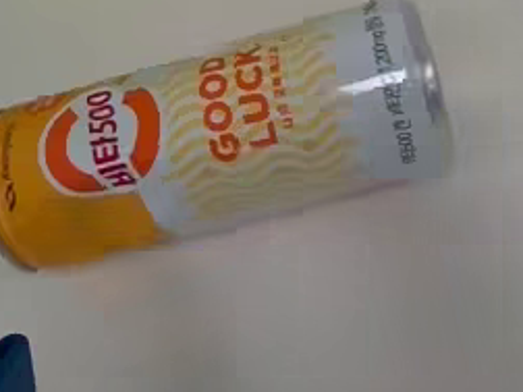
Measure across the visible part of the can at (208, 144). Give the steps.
Real span ~ 5.1 cm
Edge pixels: (187, 60), (230, 227)
Apparent span = sqrt((230 - 187)**2 + (227 - 60)**2) = 172 px
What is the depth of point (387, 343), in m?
0.23
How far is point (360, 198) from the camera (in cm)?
25.3
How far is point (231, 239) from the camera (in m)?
0.26
